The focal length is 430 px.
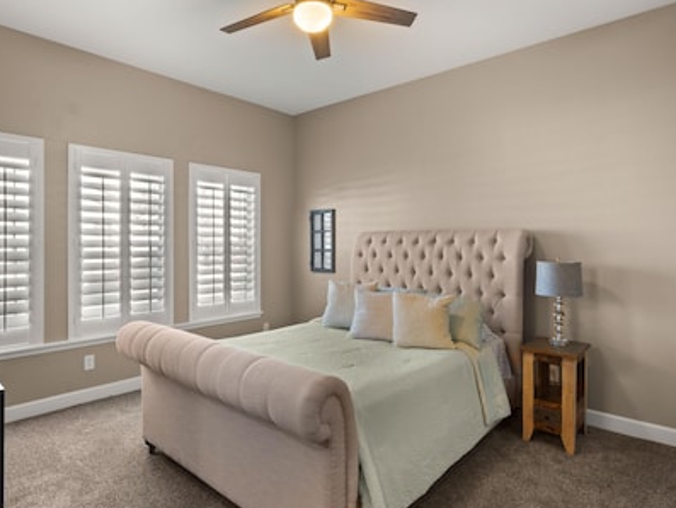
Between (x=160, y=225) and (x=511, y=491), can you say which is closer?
(x=511, y=491)

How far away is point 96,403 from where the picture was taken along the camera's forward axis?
142 inches

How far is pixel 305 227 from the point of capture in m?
5.14

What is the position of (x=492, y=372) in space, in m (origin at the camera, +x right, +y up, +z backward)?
(1.06, -0.81, -2.95)

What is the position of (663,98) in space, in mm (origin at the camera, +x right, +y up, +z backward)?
(2150, 1031, -2823)

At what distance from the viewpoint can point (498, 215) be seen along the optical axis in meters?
3.55

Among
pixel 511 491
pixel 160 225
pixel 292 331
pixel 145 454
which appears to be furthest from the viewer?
pixel 160 225

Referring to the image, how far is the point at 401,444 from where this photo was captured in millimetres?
2056

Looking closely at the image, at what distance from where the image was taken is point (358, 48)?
11.3ft

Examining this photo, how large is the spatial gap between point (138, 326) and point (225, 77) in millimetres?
2504

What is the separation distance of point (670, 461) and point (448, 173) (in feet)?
8.39

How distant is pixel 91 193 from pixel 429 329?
294 centimetres

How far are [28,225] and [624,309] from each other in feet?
14.4

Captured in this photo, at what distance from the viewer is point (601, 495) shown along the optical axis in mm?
2300

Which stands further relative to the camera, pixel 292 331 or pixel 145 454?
pixel 292 331

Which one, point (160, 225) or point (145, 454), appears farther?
point (160, 225)

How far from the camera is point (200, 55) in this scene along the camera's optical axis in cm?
359

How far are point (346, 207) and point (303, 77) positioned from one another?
1.37 meters

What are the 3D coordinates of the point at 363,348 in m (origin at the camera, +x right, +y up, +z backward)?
(0.17, -0.63, -2.91)

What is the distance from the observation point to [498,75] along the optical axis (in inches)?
139

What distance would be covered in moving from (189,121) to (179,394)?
2791mm

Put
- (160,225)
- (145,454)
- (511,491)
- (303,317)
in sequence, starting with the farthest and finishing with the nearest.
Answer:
1. (303,317)
2. (160,225)
3. (145,454)
4. (511,491)

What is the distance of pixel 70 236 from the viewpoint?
3490 mm
